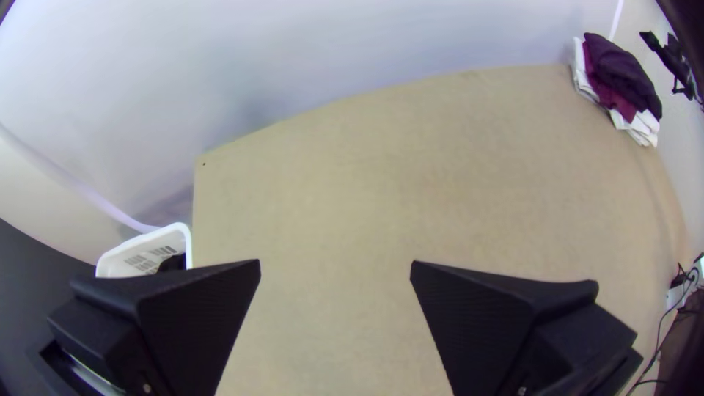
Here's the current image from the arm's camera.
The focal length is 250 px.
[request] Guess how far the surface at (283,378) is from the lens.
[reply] That's 11in.
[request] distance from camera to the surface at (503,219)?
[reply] It's roughly 12in from the lens.
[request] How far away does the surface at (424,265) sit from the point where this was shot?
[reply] Close to 4in.
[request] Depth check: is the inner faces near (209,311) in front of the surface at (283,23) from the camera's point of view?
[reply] yes
